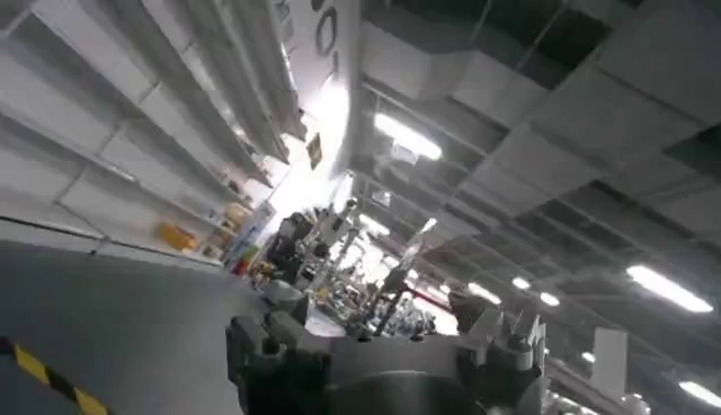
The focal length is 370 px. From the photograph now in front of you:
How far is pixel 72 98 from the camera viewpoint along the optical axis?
173.6cm

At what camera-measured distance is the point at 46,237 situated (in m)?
1.693

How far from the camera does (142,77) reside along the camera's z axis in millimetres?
2034

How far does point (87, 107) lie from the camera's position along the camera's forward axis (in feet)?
6.025
